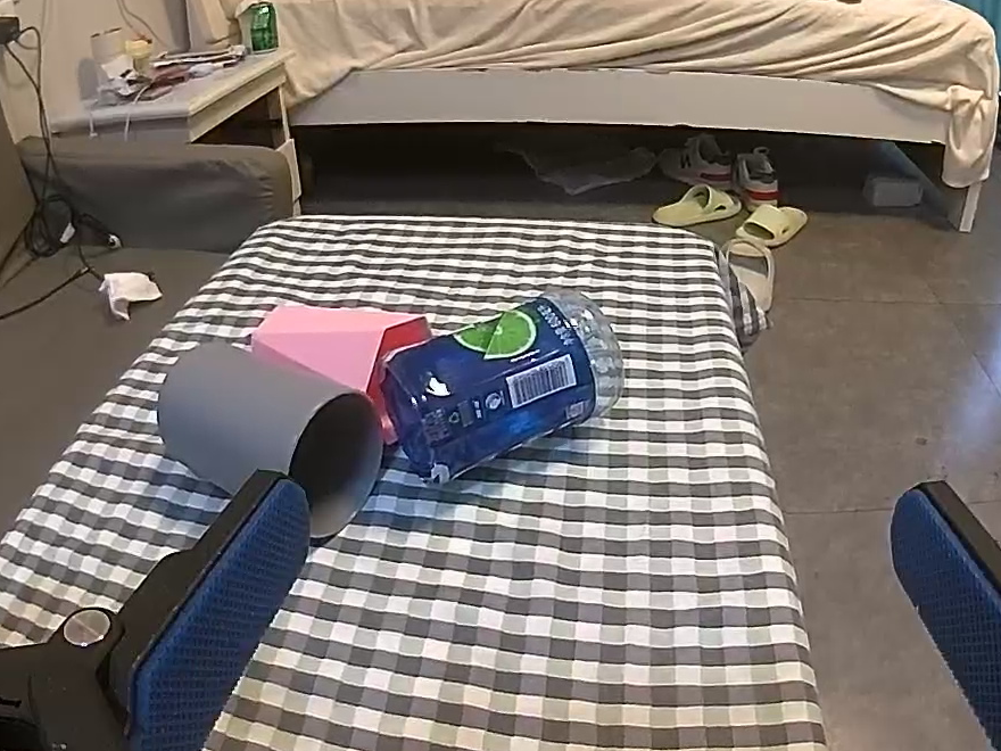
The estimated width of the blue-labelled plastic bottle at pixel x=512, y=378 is 2.4 inches.
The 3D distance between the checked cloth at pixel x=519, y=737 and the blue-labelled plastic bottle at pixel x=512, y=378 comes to 6.3 inches.
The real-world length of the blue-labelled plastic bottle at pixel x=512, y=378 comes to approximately 4.5 inches.
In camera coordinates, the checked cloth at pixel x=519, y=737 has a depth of 8.5 inches.
